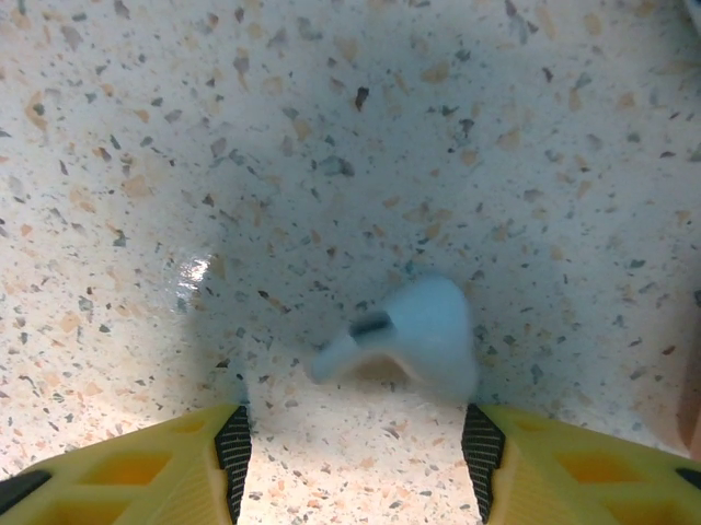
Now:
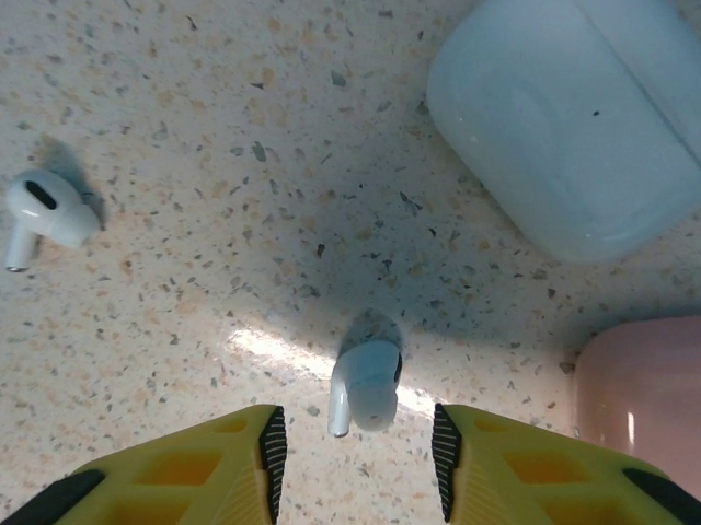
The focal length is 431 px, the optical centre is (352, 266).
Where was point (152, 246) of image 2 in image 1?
[79, 80]
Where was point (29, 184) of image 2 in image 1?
out of view
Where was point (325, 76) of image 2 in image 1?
out of view
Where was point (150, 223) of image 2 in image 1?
[74, 37]
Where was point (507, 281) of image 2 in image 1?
[648, 164]
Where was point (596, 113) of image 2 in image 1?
out of view
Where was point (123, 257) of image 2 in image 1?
[29, 97]
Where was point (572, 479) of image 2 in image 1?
on the gripper
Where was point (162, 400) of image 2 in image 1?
[104, 329]
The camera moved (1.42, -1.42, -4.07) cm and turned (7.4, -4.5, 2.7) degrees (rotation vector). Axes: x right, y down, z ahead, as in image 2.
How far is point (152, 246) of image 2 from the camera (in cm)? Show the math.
Same point in image 1: (79, 80)
Lens distortion: small
Without the rotation = (79, 80) rotated by (-7.4, 4.5, -2.7) degrees = (128, 160)
Disparity in y = 160 - 246 = -86 px
Pixels from centre = 160 - 266 = -106 px
Depth = (focal length × move down - pixels from centre × move ahead) / disparity = (431 × (-1.42) - (-106) × (-4.07)) / (-86) = (-612.02 - 431.42) / (-86) = -1043.44 / (-86) = 12.1 cm
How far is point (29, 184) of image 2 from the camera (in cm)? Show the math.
Same point in image 1: out of view, so can't triangulate
Depth ≈ 10.5 cm
